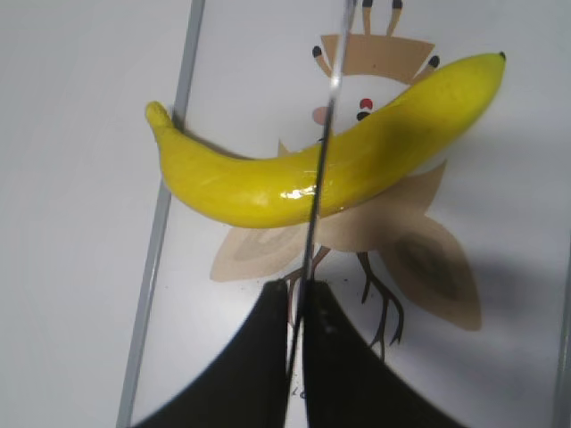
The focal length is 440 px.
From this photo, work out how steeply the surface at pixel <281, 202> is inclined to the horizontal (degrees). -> 20
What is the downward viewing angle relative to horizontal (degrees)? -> 78
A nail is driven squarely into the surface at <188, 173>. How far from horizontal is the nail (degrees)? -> 82
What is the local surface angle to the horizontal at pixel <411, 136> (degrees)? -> 13
